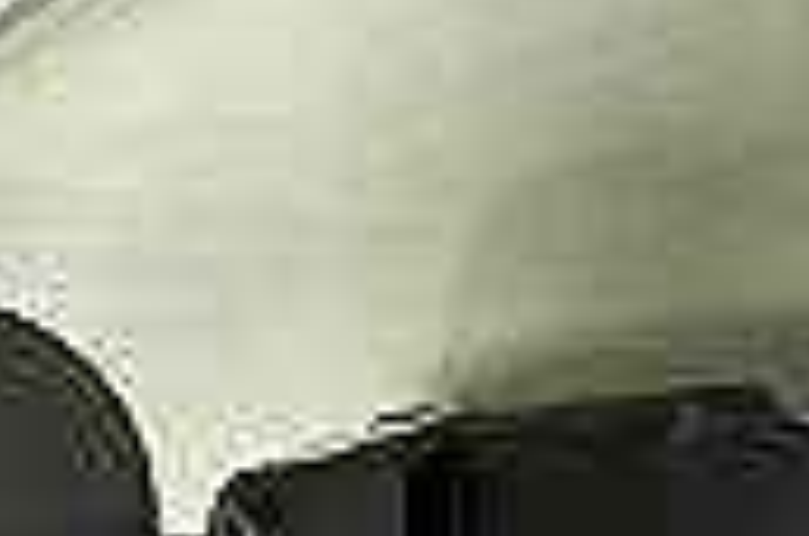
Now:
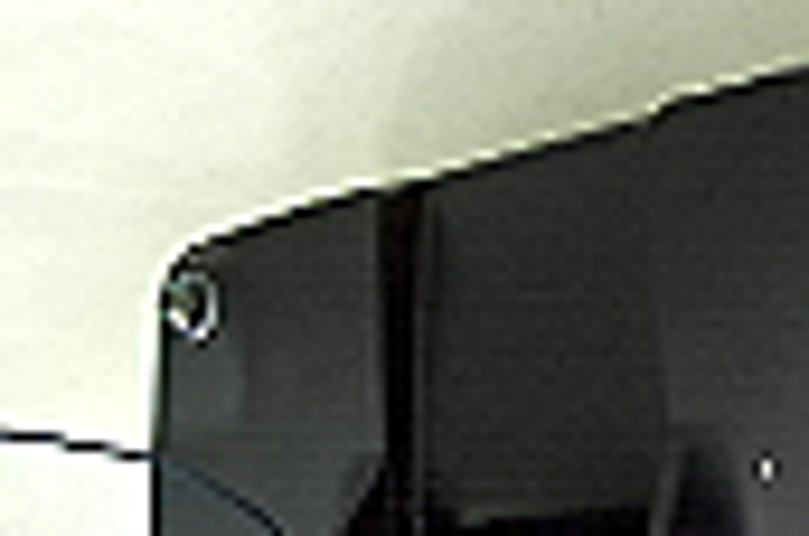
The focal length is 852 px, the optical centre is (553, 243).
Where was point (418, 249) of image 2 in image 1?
[449, 512]
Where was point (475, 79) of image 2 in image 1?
[536, 256]
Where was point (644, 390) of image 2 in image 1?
out of view
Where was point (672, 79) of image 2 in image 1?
[738, 279]
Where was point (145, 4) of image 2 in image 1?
[233, 144]
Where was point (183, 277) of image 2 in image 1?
[226, 509]
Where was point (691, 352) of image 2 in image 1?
out of view
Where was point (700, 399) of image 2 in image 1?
out of view
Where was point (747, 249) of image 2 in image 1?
out of view
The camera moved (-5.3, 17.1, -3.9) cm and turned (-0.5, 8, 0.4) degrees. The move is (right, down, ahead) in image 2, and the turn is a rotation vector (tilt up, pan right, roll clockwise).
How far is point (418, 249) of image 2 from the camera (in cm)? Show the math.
Same point in image 1: (449, 512)
Lens distortion: small
Without the rotation = (449, 512) rotated by (0.5, -8, -0.4) degrees = (328, 512)
Parallax in y = 512 - 249 = 263 px
Pixels from centre = 512 - 243 = 269 px
Depth = (focal length × move down - pixels from centre × move ahead) / parallax = (852 × 17.1 - 269 × (-3.9)) / 263 = (14569.2 - (-1049.1)) / 263 = 15618.3 / 263 = 59.4 cm
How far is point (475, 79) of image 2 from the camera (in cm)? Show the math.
Same point in image 1: (536, 256)
Lens distortion: small
Without the rotation = (536, 256) rotated by (0.5, -8, -0.4) degrees = (416, 249)
Parallax in y = 249 - 79 = 170 px
Pixels from centre = 249 - 243 = 6 px
Depth = (focal length × move down - pixels from centre × move ahead) / parallax = (852 × 17.1 - 6 × (-3.9)) / 170 = (14569.2 - (-23.4)) / 170 = 14592.6 / 170 = 85.8 cm
